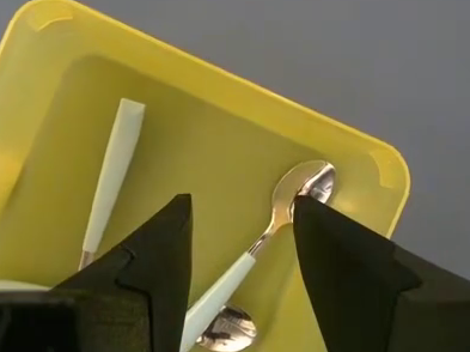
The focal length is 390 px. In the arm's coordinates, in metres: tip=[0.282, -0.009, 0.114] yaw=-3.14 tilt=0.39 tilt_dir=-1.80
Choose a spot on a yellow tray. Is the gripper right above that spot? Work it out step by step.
Yellow tray: at (40, 32)
Going straight down, the gripper lands at: (210, 182)
Offset right in the picture ≈ -0.080 m
Offset up in the picture ≈ 0.070 m
Picture right, in the arm's axes = (cos(yaw), sin(yaw)) = (cos(-3.14), sin(-3.14)) = (-1.000, -0.002)
Picture up, in the arm's axes = (-sin(yaw), cos(yaw)) = (0.002, -1.000)
Move = offset right × picture right + offset up × picture up = -0.080 × (-1.000, -0.002) + 0.070 × (0.002, -1.000) = (0.080, -0.070) m
New position = tip + move = (0.282, -0.009) + (0.080, -0.070) = (0.362, -0.079) m
Distance to move = √(0.080² + (-0.070)²) = 0.106 m
Lined up (within 0.02 m)? 0.106 ≥ 0.02, so no
